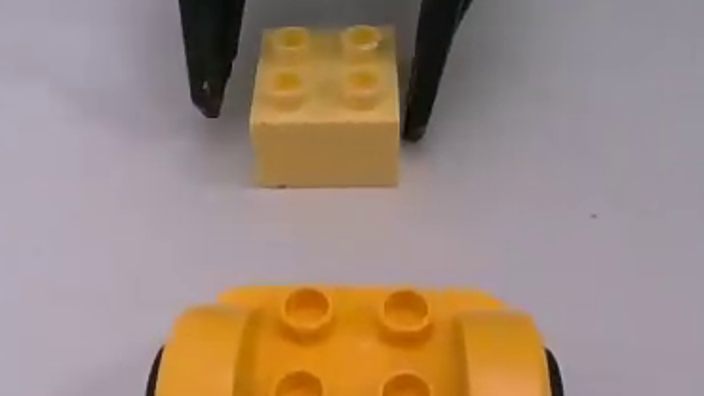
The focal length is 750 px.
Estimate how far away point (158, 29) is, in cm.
21.3
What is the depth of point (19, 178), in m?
0.177
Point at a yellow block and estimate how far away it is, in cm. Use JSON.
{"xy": [326, 105], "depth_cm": 15.9}
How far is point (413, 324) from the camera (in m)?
0.122
